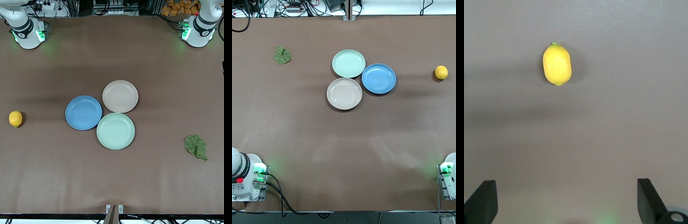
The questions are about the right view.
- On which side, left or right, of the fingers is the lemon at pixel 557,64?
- Hmm, left.
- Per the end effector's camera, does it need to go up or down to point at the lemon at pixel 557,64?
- Direction: up.
